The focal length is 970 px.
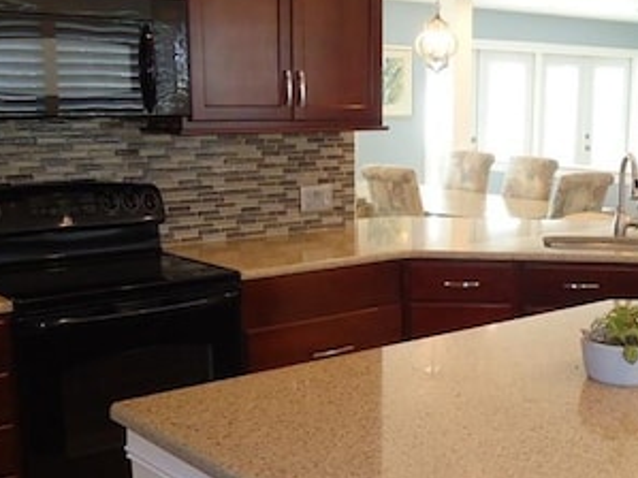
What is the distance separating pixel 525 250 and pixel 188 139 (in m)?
1.36

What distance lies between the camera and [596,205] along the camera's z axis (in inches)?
247

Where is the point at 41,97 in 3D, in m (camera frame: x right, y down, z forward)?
(-0.83, -0.43, 3.15)

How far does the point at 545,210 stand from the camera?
6.57 meters

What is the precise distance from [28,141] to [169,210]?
0.57 meters

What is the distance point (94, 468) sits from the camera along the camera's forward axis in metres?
2.97

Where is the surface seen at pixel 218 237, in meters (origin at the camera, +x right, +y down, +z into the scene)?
(-0.39, 0.00, 3.95)

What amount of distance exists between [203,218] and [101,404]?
1.13 m

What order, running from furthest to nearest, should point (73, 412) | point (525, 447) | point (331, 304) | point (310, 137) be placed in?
point (310, 137) → point (331, 304) → point (73, 412) → point (525, 447)

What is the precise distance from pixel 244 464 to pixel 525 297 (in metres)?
2.31

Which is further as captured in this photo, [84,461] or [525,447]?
[84,461]

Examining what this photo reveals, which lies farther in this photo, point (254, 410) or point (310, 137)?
point (310, 137)

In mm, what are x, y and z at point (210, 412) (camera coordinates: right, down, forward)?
(-188, 306, 1726)

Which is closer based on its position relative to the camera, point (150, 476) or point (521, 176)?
point (150, 476)

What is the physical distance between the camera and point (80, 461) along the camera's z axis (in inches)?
116

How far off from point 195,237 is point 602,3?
6172 mm

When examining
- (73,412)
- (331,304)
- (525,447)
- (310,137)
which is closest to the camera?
(525,447)

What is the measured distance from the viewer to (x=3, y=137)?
344 cm

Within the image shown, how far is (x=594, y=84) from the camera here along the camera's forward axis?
36.8 feet

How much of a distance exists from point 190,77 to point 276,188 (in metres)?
0.74

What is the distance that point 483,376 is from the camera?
1927mm

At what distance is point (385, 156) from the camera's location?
9.47 metres

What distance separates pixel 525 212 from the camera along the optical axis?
6388 mm
